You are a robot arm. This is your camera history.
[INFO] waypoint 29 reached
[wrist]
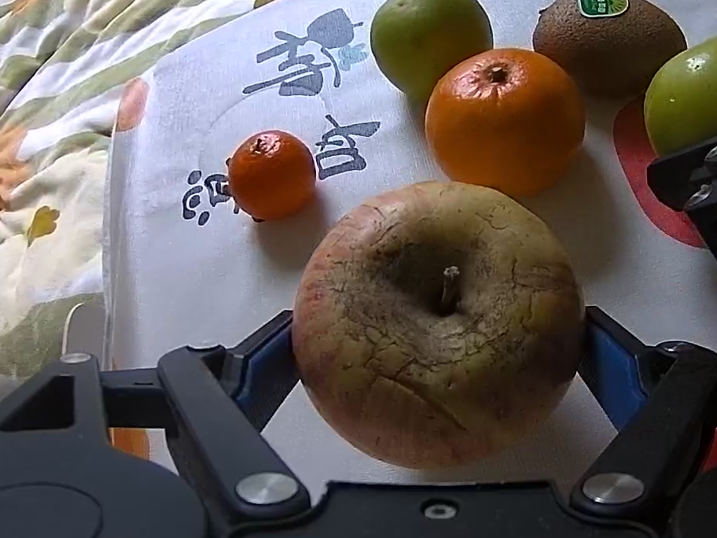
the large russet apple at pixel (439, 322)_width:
6.3 cm
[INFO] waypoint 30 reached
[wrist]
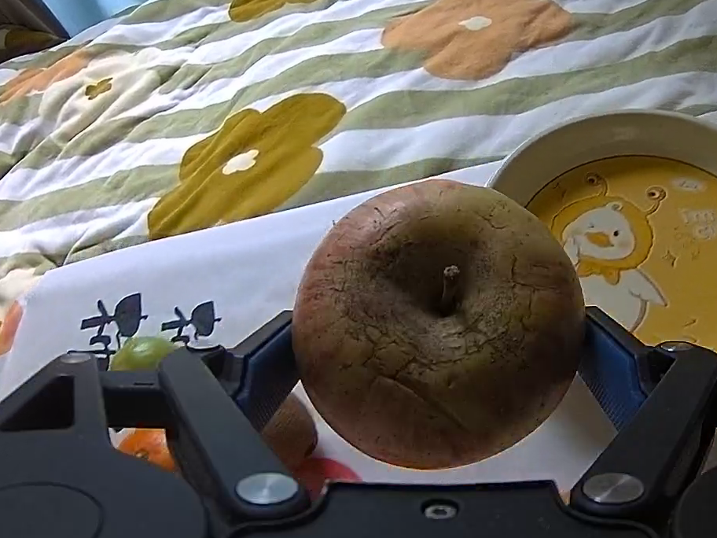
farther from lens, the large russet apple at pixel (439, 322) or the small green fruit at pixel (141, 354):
The small green fruit
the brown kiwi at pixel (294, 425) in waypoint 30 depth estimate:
27.2 cm
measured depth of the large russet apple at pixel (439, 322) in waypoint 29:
11.8 cm
